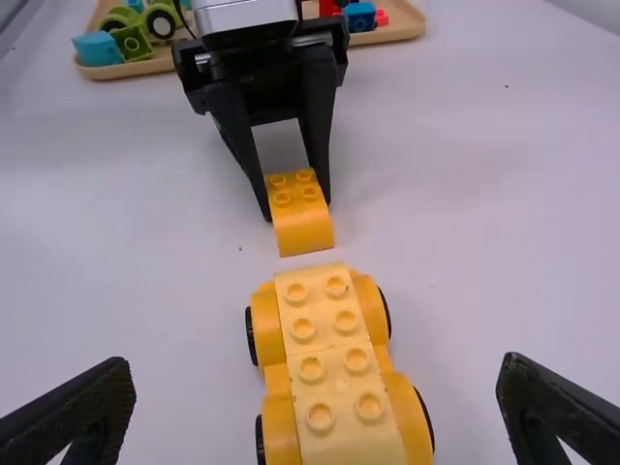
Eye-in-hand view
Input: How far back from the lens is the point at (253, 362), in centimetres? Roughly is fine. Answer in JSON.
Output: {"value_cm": 16}
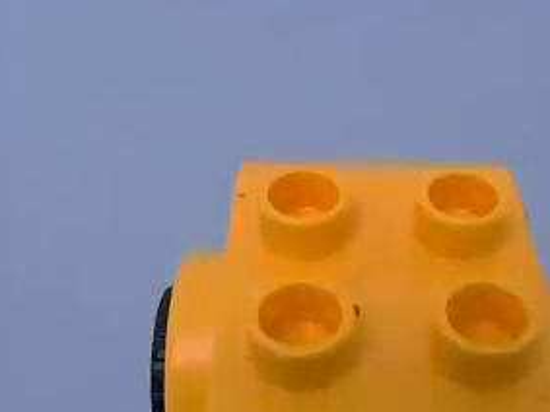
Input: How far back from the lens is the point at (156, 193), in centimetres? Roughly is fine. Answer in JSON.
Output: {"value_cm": 19}
